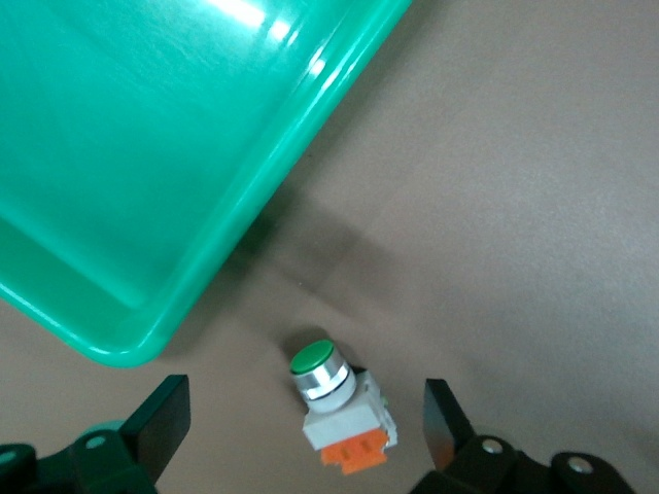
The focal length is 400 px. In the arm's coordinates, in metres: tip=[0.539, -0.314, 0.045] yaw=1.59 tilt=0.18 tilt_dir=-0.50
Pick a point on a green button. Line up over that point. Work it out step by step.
Green button: pixel (312, 355)
Going straight down, the gripper lands at: (316, 367)
Offset right in the image ≈ -0.002 m
Offset up in the image ≈ 0.002 m
Image right, in the arm's axes = (cos(yaw), sin(yaw)) = (cos(1.59), sin(1.59)) = (-0.019, 1.000)
Image up, in the arm's axes = (-sin(yaw), cos(yaw)) = (-1.000, -0.019)
Move = offset right * image right + offset up * image up = -0.002 * (-0.019, 1.000) + 0.002 * (-1.000, -0.019) = (-0.002, -0.002) m
New position = tip + move = (0.539, -0.314) + (-0.002, -0.002) = (0.537, -0.316) m
Length of the move = sqrt((-0.002)^2 + (-0.002)^2) = 0.003 m
Lined up to begin with (within 0.02 m)? 0.003 < 0.02, so yes
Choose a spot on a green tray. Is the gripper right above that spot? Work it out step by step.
Green tray: pixel (157, 117)
Going straight down, the gripper lands at: (316, 367)
Offset right in the image ≈ -0.074 m
Offset up in the image ≈ 0.117 m
Image right, in the arm's axes = (cos(yaw), sin(yaw)) = (cos(1.59), sin(1.59)) = (-0.019, 1.000)
Image up, in the arm's axes = (-sin(yaw), cos(yaw)) = (-1.000, -0.019)
Move = offset right * image right + offset up * image up = -0.074 * (-0.019, 1.000) + 0.117 * (-1.000, -0.019) = (-0.116, -0.076) m
New position = tip + move = (0.539, -0.314) + (-0.116, -0.076) = (0.423, -0.390) m
Length of the move = sqrt((-0.116)^2 + (-0.076)^2) = 0.139 m
Lined up (within 0.02 m)? 0.139 >= 0.02, so no
